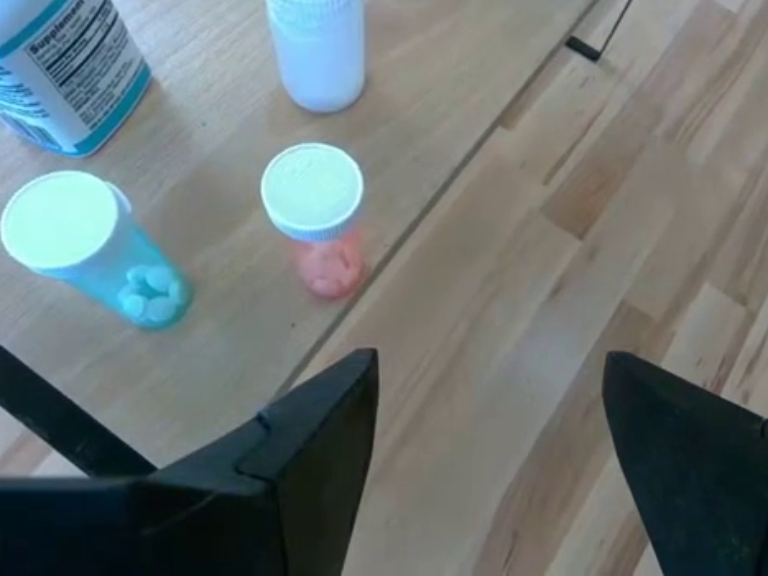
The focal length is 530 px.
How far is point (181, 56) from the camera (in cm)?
22.1
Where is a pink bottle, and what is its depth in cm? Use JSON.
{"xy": [311, 175], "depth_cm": 14.1}
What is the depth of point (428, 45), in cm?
23.8
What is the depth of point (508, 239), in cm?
37.7
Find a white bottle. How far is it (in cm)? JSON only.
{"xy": [314, 10], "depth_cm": 17.4}
